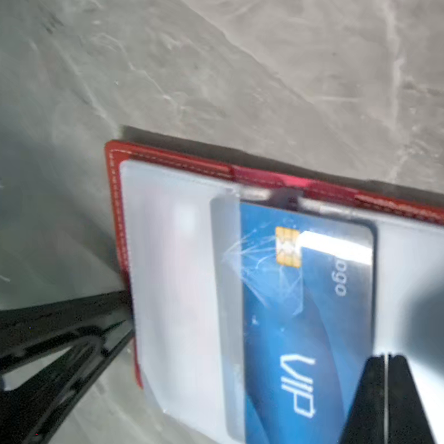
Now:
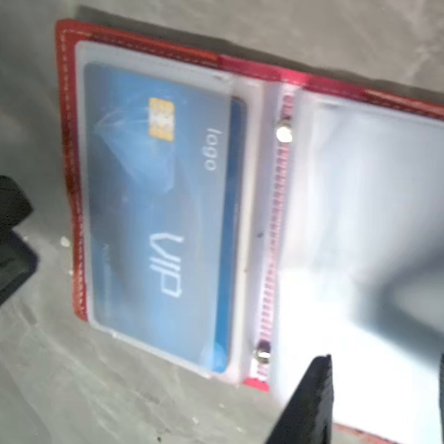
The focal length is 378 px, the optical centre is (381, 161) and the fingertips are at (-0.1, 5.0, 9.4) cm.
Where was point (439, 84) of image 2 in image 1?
[421, 183]
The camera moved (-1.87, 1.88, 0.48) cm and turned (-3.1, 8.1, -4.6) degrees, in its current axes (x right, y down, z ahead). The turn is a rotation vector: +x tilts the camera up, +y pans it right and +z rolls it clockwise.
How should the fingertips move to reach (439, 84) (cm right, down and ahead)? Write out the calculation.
Same point in image 1: (421, 183)
Lens distortion: small, but non-square pixels can throw off triangulation
Depth ≈ 9.7 cm
Right of the camera ≈ 1.5 cm
Down from the camera ≈ -1.8 cm
Offset = (right, down, depth) − fingertips = (1.5, -1.8, 9.7) − (-0.1, 5.0, 9.4) = (1.6, -6.8, 0.3) cm
Would closing now pinch that exact spot? no
